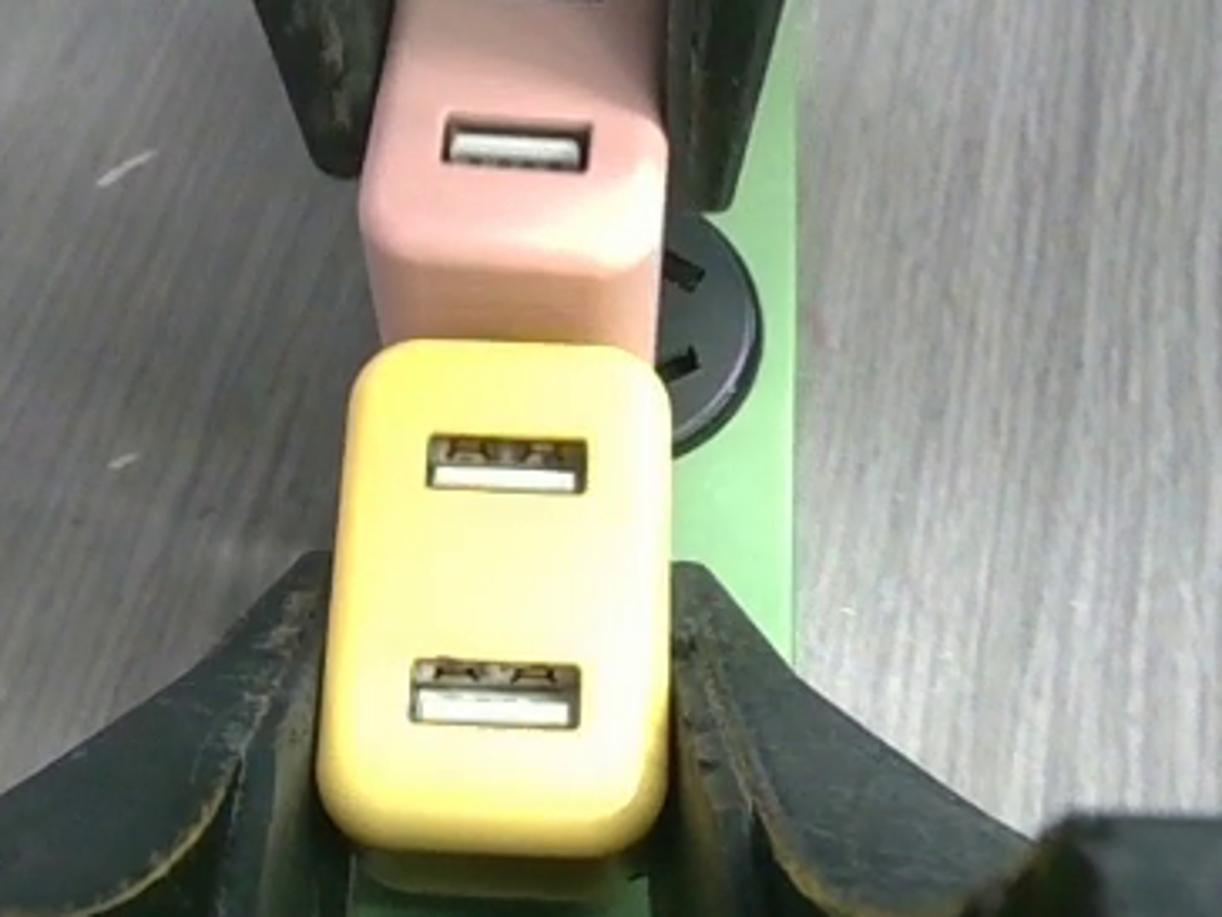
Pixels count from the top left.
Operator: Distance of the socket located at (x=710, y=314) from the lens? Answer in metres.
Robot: About 0.167 metres.
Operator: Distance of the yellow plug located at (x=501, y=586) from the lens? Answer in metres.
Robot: About 0.108 metres.
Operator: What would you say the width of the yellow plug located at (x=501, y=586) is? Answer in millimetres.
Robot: About 25 millimetres.
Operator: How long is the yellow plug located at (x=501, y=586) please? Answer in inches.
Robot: About 1.5 inches.
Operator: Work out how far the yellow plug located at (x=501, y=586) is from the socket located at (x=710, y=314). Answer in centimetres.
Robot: About 6.8 centimetres.
